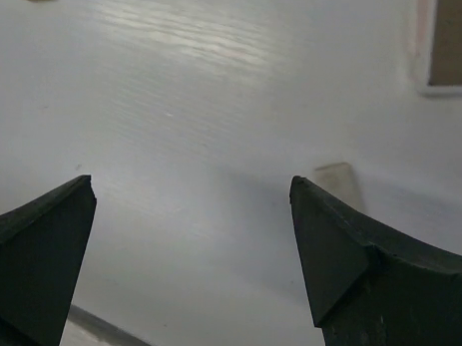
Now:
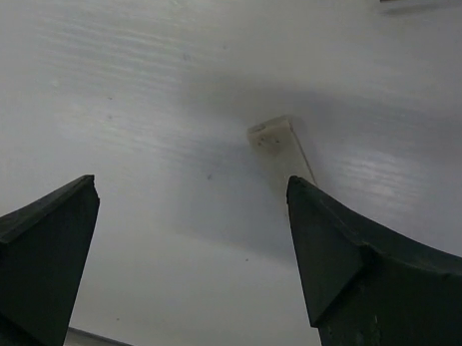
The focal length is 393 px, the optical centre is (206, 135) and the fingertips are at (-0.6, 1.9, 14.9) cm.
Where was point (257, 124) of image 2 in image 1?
[321, 165]
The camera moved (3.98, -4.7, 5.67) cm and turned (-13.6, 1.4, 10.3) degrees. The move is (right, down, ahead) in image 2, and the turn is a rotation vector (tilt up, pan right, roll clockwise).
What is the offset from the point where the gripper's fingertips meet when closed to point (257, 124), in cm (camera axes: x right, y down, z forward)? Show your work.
Match in image 1: (321, 165)
Lens distortion: small
With the camera's turn undone = (321, 165) rotated by (13.6, -1.4, -10.3) degrees = (308, 51)
Parallax in y = 51 - 124 = -73 px
Pixels from centre = 51 - 135 = -84 px
Depth = (focal length * move down - pixels from centre * move ahead) / parallax = (393 * (-4.7) - (-84) * 5.67) / (-73) = (-1847.1 - (-476.28)) / (-73) = -1370.82 / (-73) = 18.8 cm
Right of the camera = (x - centre x) * depth / focal length = (257 - 206) * 18.8 / 393 = 2.4 cm
Down from the camera = (y - centre y) * depth / focal length = (124 - 135) * 18.8 / 393 = -0.5 cm
Offset = (right, down, depth) - fingertips = (2.4, -0.5, 18.8) - (-0.6, 1.9, 14.9) = (3.0, -2.4, 3.9) cm
If I closed now, would that point be between the fingertips? no
